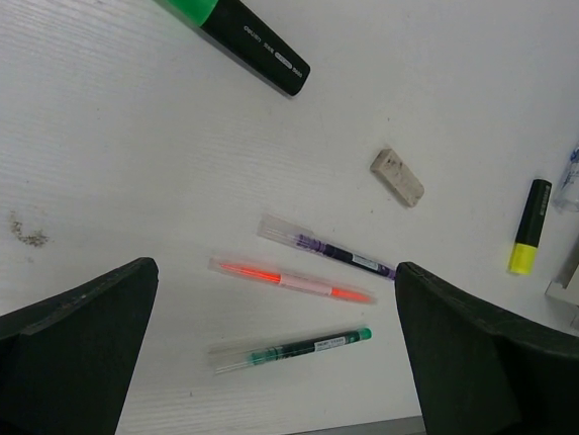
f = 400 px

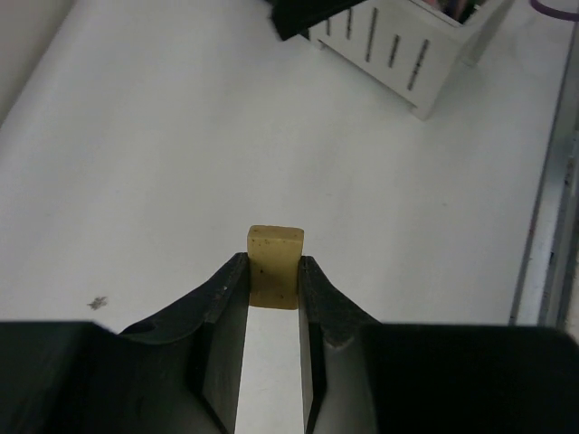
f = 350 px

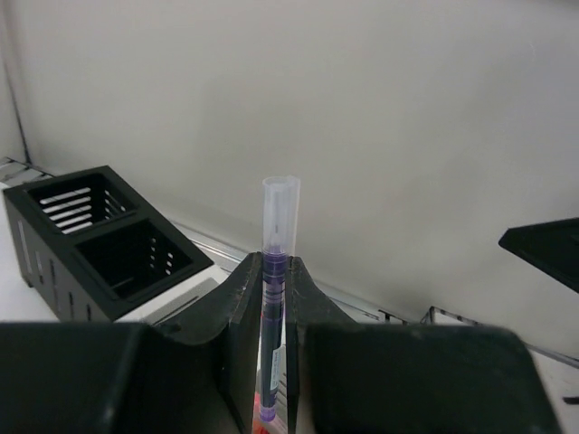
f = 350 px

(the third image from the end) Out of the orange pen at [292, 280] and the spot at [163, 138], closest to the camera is the spot at [163, 138].
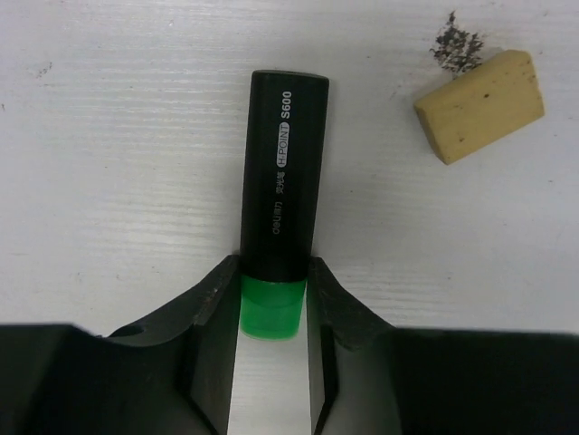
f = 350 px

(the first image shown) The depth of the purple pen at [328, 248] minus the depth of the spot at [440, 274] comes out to -3.2 inches.
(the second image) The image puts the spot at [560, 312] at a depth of 14.3 inches.
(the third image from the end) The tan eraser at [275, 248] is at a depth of 5.4 inches.
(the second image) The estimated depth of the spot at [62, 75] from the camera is 20.2 inches.
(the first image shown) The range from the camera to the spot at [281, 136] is 10.7 inches.
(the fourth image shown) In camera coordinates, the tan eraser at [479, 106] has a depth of 4.1 inches.
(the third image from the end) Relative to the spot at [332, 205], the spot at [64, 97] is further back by 3.4 inches.
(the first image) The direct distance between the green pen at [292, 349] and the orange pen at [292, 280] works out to 2.2 inches.
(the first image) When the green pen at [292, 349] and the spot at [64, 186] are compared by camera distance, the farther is the green pen at [292, 349].
